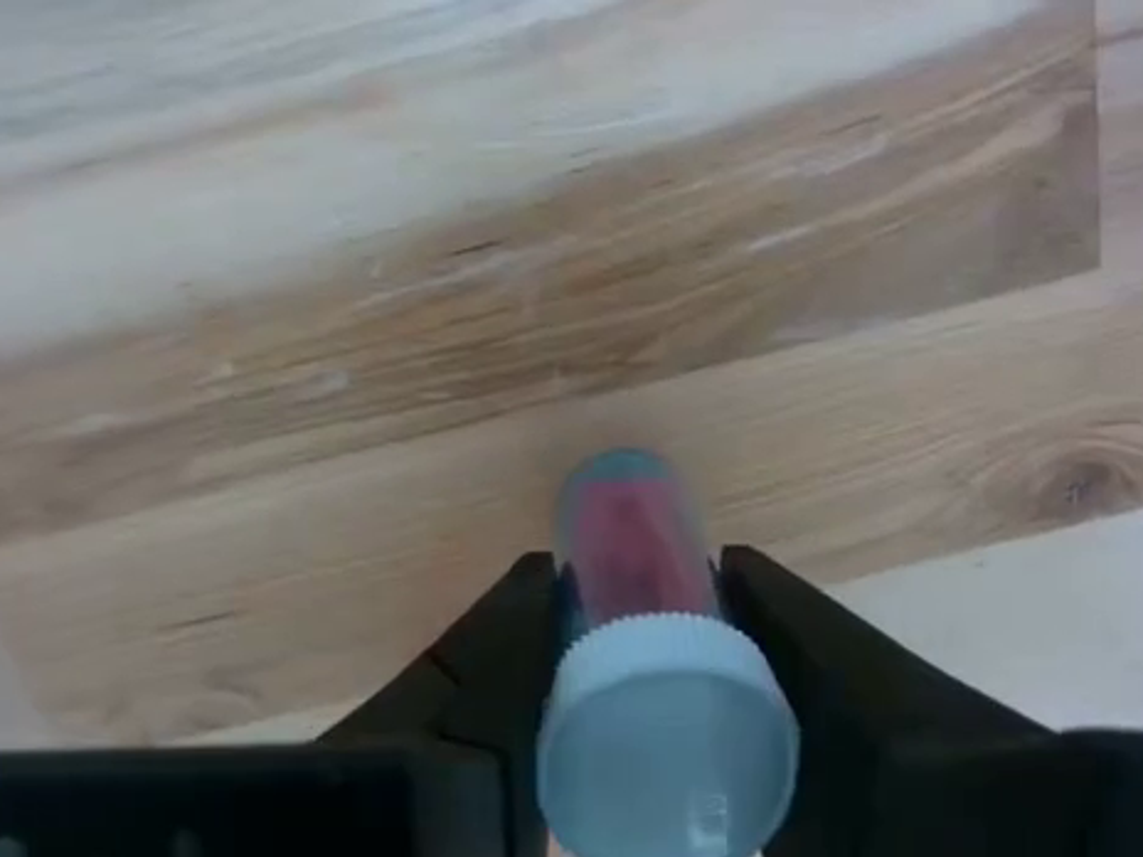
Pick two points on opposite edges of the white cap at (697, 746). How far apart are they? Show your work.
Physical size ≈ 2.2 cm
Edges: (540, 746), (796, 746)
Size in the image = 796 - 540 = 256 px
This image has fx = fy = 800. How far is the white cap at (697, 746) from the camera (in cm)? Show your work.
Distance from the camera = focal length × physical size / size in the image = 800 × 2.2 / 256 = 6.9 cm
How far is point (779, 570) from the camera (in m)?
0.096
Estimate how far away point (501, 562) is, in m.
0.137
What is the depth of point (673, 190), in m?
0.119
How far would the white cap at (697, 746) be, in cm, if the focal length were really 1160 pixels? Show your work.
Distance from the camera = focal length × physical size / size in the image = 1160 × 2.2 / 256 = 10.0 cm
